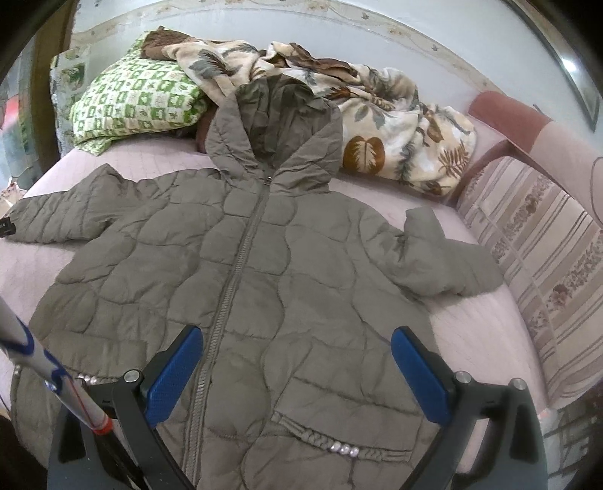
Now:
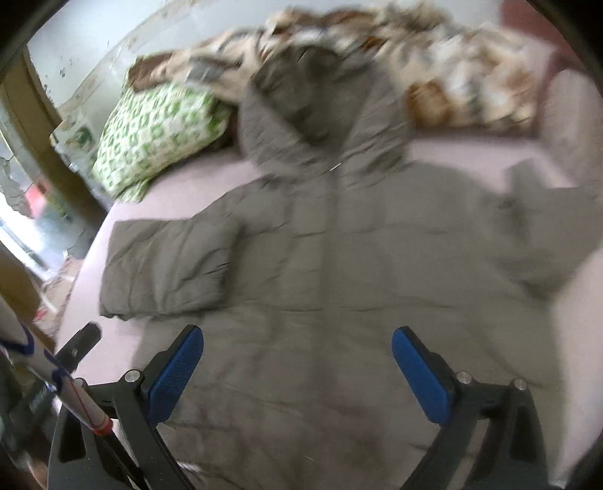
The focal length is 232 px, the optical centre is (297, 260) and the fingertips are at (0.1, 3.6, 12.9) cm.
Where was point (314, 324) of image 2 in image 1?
[224, 273]
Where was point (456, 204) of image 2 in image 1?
[358, 225]
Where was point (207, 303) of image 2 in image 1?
[140, 240]
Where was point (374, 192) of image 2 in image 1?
[294, 201]
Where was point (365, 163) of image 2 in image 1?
[293, 179]
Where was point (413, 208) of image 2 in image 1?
[321, 219]
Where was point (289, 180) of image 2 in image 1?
[232, 175]
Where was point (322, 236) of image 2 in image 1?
[245, 219]
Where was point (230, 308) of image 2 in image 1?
[160, 246]
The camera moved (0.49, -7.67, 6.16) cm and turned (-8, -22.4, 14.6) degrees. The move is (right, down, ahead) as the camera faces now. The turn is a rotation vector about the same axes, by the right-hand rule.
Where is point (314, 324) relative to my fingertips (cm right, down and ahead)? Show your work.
In image 1: (224, 273)
Lens distortion: small
Corrected for the turn = (224, 273) rotated by (8, 22.4, -14.6) degrees = (318, 247)
Shift in y = 247 - 324 = -77 px
Pixels from centre = 247 - 260 = -13 px
Depth = (focal length × move down - pixels from centre × move ahead) / shift = (232 × (-7.67) - (-13) × 6.16) / (-77) = (-1779.44 - (-80.08)) / (-77) = -1699.36 / (-77) = 22.1 cm
Right of the camera ≈ 1.7 cm
Down from the camera ≈ 6.3 cm
Offset = (right, down, depth) - fingertips = (1.7, 6.3, 22.1) - (0.1, 3.6, 12.9) = (1.6, 2.7, 9.2) cm
If I closed now, would that point be between the fingertips? no
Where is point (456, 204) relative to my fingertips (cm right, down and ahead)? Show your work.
In image 1: (358, 225)
Lens distortion: too large to triangulate
Estimated depth ≈ 25.1 cm
Right of the camera ≈ 21.3 cm
Down from the camera ≈ -7.5 cm
Offset = (right, down, depth) - fingertips = (21.3, -7.5, 25.1) - (0.1, 3.6, 12.9) = (21.2, -11.1, 12.2) cm
If I closed now, would that point be between the fingertips? no
